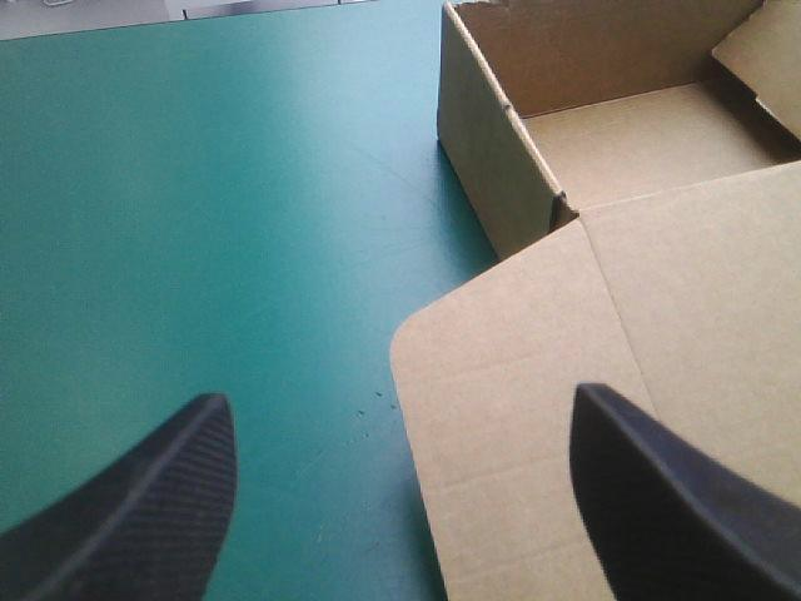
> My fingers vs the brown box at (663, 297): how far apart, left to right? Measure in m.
right: 0.091
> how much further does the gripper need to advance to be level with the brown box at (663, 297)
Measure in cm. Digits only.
9.4
